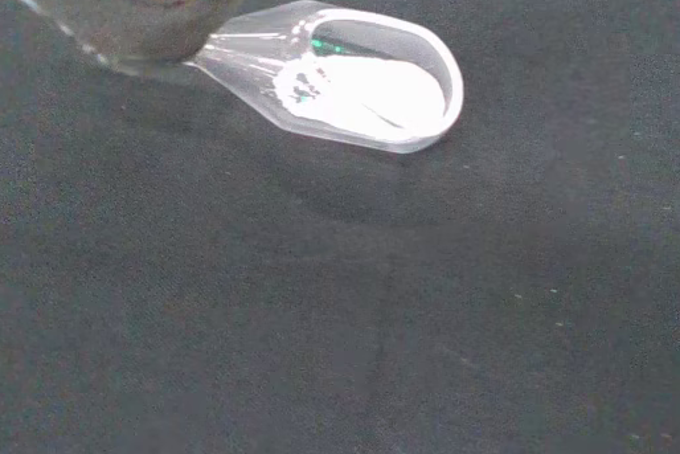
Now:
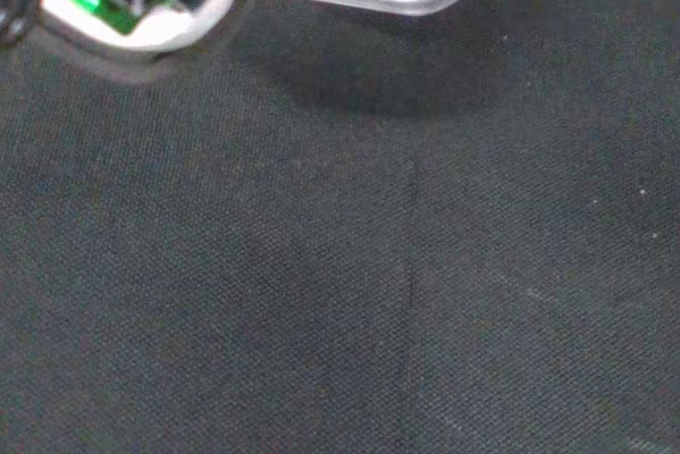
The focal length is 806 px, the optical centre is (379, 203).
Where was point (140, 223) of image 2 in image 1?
[198, 297]
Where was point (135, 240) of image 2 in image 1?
[193, 310]
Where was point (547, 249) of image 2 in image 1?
[479, 330]
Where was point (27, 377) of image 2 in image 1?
[119, 402]
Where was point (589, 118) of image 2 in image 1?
[521, 233]
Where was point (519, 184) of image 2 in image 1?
[464, 281]
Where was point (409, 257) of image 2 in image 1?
[381, 331]
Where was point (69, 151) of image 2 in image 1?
[151, 244]
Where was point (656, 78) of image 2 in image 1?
[574, 204]
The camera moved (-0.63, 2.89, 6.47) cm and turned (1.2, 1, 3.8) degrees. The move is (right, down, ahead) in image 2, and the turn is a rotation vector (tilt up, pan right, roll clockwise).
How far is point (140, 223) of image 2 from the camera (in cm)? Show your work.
In image 1: (198, 297)
Lens distortion: small
Without the rotation = (198, 297) rotated by (-1.2, -1, -3.8) degrees = (190, 327)
Parallax in y = 327 - 223 = 104 px
Pixels from centre = 327 - 203 = 124 px
Depth = (focal length × move down - pixels from centre × move ahead) / parallax = (806 × 2.89 - 124 × 6.47) / 104 = (2329.34 - 802.28) / 104 = 1527.06 / 104 = 14.7 cm
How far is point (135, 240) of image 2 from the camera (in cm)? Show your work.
In image 1: (193, 310)
Lens distortion: small
Without the rotation = (193, 310) rotated by (-1.2, -1, -3.8) degrees = (186, 340)
Parallax in y = 340 - 240 = 100 px
Pixels from centre = 340 - 203 = 137 px
Depth = (focal length × move down - pixels from centre × move ahead) / parallax = (806 × 2.89 - 137 × 6.47) / 100 = (2329.34 - 886.39) / 100 = 1442.95 / 100 = 14.4 cm
